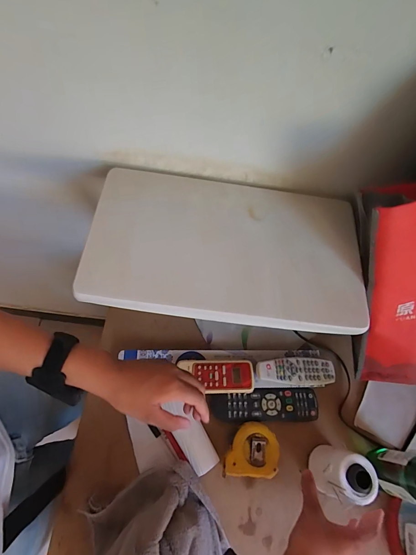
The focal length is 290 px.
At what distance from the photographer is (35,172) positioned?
0.469 meters

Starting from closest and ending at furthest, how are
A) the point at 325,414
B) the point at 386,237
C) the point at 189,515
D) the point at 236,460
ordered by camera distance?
1. the point at 386,237
2. the point at 189,515
3. the point at 236,460
4. the point at 325,414

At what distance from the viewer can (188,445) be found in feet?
1.516

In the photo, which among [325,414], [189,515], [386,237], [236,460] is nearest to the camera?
[386,237]

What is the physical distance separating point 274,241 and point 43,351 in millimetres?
314

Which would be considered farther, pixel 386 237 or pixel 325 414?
pixel 325 414

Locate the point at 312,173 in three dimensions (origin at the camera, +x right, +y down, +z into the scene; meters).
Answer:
(0.142, -0.141, 0.391)

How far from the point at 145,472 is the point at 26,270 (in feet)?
1.906

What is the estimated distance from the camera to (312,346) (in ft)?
1.852

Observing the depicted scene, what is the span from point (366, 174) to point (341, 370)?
0.361 meters

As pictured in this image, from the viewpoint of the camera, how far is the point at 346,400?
53.0 centimetres

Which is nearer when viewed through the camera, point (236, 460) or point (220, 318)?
point (220, 318)

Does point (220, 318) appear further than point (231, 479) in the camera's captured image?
No

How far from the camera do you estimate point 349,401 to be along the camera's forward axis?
1.739ft

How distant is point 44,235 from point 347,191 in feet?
2.033

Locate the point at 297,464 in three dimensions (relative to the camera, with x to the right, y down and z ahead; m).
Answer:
(0.149, 0.313, 0.480)

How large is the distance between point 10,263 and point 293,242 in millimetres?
694

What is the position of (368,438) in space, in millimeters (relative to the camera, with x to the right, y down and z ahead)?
(282, 284, 505)

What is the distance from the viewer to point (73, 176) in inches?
18.04

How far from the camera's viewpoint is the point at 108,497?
1.420ft

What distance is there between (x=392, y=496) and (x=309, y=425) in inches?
6.01

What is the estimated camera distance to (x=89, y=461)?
1.493 ft

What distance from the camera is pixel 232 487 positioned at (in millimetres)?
458
